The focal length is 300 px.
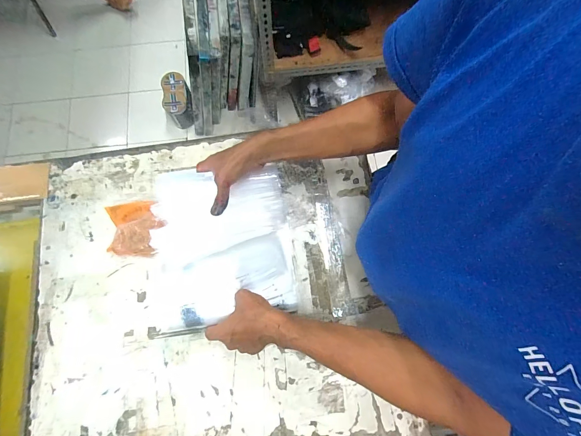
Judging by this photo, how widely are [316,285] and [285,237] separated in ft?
0.342

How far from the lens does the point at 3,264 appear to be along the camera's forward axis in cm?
60.3

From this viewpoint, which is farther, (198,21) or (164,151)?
(198,21)

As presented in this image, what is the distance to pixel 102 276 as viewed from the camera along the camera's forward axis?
55.1 centimetres

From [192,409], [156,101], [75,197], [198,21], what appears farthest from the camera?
[156,101]

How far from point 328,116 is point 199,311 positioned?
0.361 m

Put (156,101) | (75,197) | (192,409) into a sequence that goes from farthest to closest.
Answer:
1. (156,101)
2. (75,197)
3. (192,409)

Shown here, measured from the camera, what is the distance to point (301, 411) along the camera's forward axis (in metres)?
0.493

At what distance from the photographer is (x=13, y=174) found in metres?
0.592

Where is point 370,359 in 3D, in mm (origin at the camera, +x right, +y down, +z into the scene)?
(93, 166, 355)

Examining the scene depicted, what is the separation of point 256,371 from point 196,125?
1.151m

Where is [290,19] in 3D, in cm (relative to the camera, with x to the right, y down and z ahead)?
(0.1, -65.8, 100.4)

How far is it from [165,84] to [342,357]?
142.1cm

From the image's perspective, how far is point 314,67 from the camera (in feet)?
3.754

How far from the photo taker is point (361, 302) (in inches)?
21.12

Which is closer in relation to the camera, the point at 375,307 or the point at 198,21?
the point at 375,307

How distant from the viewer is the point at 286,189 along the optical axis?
0.590m

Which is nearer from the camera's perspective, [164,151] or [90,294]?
[90,294]

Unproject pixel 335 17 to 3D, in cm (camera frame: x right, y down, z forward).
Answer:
(15.1, -67.3, 101.8)

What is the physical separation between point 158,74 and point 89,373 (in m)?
1.723

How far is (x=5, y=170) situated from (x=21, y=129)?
3.876ft

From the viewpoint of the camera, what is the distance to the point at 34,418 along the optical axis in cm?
49.2

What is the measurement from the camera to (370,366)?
352 millimetres
